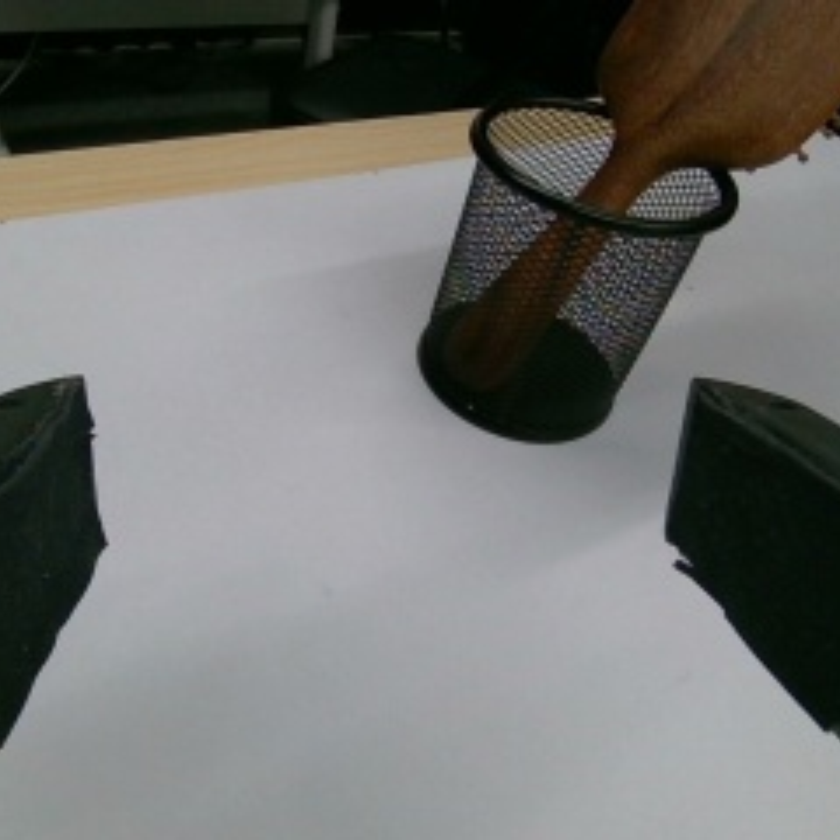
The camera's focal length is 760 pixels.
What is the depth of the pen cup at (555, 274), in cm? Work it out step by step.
Actual size: about 7.5 cm
Endpoints: (460, 224), (652, 326)
Size in pixels = sqrt((652 - 460)^2 + (326 - 224)^2) = 217 px
Distance = focal length * actual size / size in pixels = 760 * 7.5 / 217 = 26.3 cm
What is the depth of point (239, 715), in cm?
20.4
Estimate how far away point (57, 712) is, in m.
0.197
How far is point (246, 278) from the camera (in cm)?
34.2
